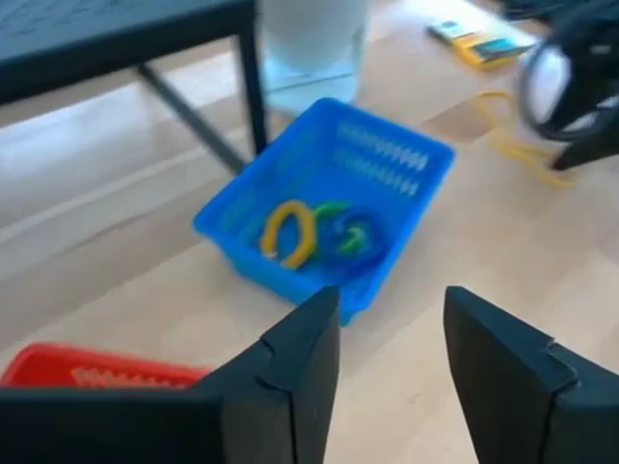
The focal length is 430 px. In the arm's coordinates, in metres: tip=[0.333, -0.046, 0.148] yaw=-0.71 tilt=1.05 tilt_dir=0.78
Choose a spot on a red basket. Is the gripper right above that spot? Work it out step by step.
Red basket: at (50, 365)
Where the gripper would land: (330, 451)
Gap right in the picture ≈ -0.137 m
Gap up in the picture ≈ 0.022 m
Picture right, in the arm's axes = (cos(yaw), sin(yaw)) = (cos(-0.71), sin(-0.71)) = (0.758, -0.652)
Picture up, in the arm's axes = (-sin(yaw), cos(yaw)) = (0.652, 0.758)
Move = gap right × picture right + gap up × picture up = -0.137 × (0.758, -0.652) + 0.022 × (0.652, 0.758) = (-0.090, 0.106) m
New position = tip + move = (0.333, -0.046) + (-0.090, 0.106) = (0.243, 0.060) m
Distance to move = √((-0.090)² + 0.106²) = 0.139 m
Lined up (within 0.02 m)? 0.139 ≥ 0.02, so no
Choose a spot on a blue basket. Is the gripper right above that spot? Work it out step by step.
Blue basket: at (343, 156)
Where the gripper would land: (330, 451)
Gap right in the picture ≈ 0.002 m
Gap up in the picture ≈ 0.218 m
Picture right, in the arm's axes = (cos(yaw), sin(yaw)) = (cos(-0.71), sin(-0.71)) = (0.758, -0.652)
Picture up, in the arm's axes = (-sin(yaw), cos(yaw)) = (0.652, 0.758)
Move = gap right × picture right + gap up × picture up = 0.002 × (0.758, -0.652) + 0.218 × (0.652, 0.758) = (0.144, 0.164) m
New position = tip + move = (0.333, -0.046) + (0.144, 0.164) = (0.477, 0.118) m
Distance to move = √(0.144² + 0.164²) = 0.218 m
Lined up (within 0.02 m)? 0.218 ≥ 0.02, so no
